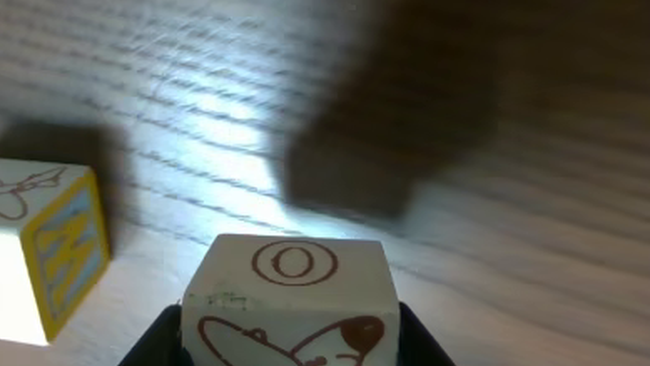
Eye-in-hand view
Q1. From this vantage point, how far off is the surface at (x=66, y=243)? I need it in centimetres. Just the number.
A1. 11.7

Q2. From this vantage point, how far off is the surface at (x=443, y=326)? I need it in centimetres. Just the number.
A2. 13.4

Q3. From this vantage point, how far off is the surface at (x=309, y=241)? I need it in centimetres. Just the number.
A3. 10.0

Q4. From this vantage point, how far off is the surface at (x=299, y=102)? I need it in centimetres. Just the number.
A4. 11.2

